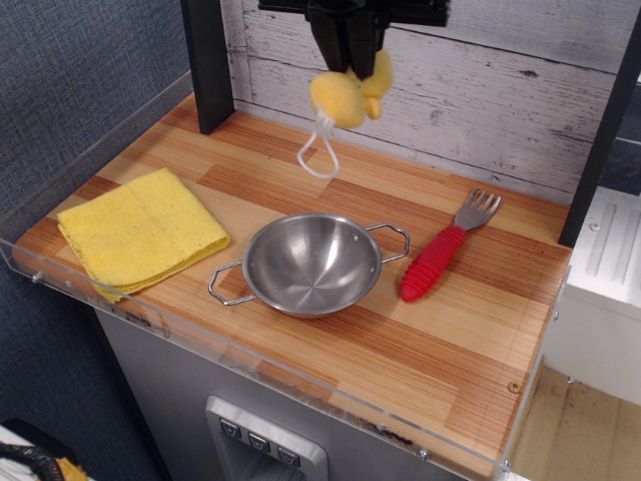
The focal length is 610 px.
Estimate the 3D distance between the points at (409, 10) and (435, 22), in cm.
1.4
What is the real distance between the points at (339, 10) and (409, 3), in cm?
3.7
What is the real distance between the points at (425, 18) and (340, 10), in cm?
4.4
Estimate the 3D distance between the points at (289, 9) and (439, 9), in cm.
7.9
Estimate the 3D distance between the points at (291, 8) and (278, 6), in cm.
0.7
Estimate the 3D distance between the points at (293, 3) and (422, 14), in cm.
6.8
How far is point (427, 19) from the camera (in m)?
0.303
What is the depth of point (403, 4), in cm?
30.2
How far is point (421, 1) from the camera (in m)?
0.301
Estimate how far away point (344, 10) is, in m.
0.313
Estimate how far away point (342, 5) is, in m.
0.310
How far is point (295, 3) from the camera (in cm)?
31.8
